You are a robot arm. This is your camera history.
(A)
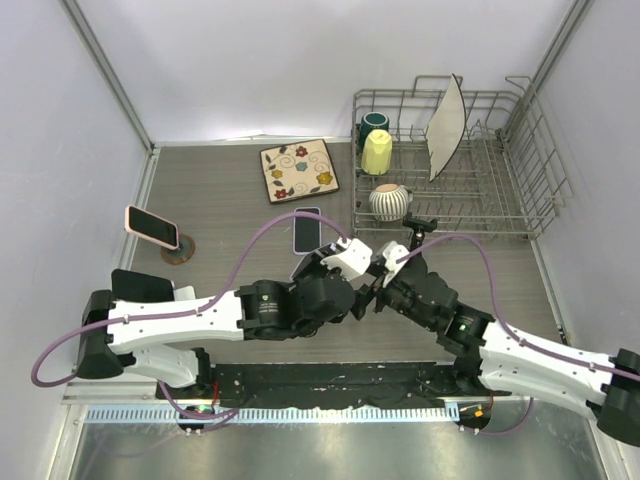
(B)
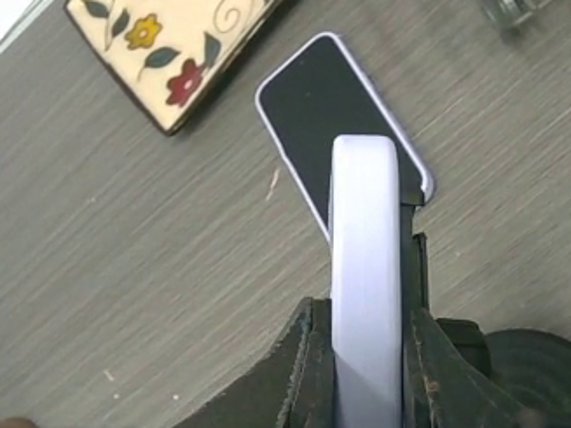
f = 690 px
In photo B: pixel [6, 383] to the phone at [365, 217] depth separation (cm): 44
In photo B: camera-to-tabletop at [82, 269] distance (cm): 56
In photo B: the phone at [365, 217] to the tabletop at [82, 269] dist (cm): 46
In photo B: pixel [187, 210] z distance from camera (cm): 51
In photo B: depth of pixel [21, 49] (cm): 69
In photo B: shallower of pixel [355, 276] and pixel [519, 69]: pixel [355, 276]
